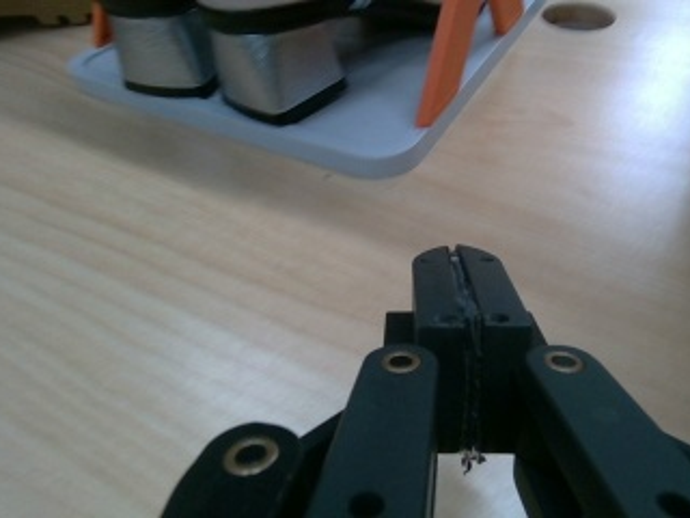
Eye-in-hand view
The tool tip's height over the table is 5 cm.
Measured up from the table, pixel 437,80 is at 3 cm.
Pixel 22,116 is 0 cm above the table.
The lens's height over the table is 14 cm.
